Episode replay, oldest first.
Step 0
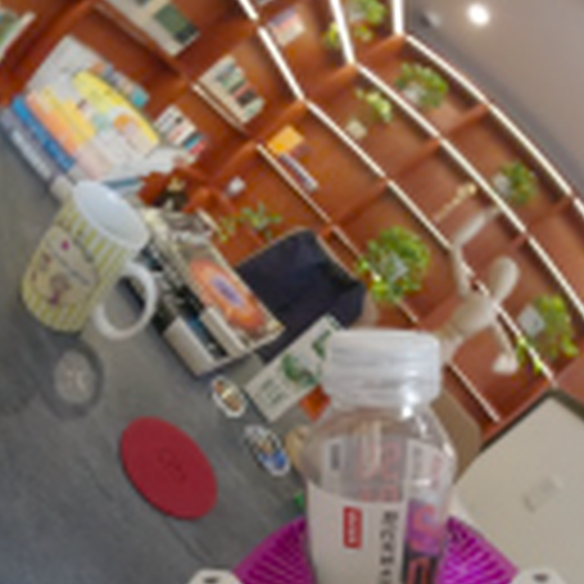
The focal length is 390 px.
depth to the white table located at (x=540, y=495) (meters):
0.74
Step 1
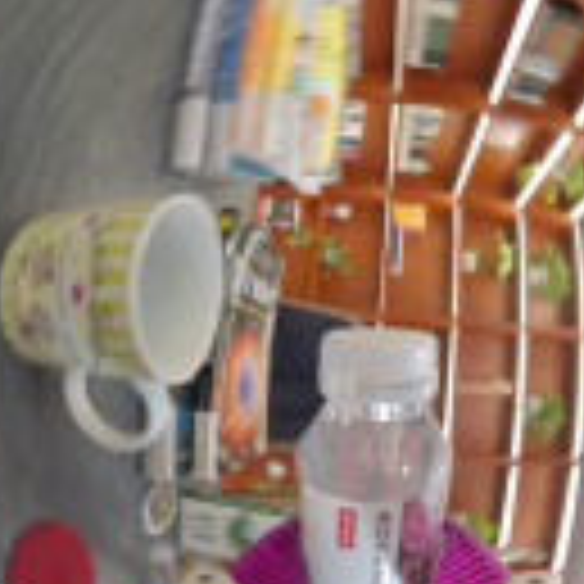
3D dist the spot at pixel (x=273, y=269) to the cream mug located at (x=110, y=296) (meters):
0.33
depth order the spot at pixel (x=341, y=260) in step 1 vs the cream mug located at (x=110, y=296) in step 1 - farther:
spot at pixel (x=341, y=260) in step 1
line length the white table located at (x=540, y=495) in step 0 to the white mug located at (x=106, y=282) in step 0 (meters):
1.01
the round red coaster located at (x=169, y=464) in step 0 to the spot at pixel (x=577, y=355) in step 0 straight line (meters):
2.53
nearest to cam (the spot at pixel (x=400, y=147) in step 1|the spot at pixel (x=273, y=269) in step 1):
spot at pixel (x=273, y=269) in step 1
